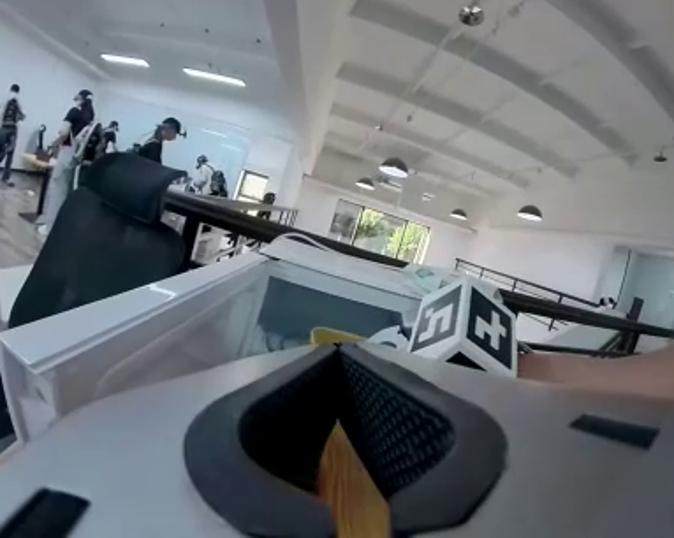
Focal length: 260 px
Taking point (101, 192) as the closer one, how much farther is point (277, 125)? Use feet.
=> 12.8
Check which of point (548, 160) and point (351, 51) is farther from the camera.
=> point (548, 160)
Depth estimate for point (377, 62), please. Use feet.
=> 11.2
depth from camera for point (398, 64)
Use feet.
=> 10.8
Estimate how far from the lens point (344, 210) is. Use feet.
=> 19.1
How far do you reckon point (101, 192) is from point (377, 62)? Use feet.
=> 14.4
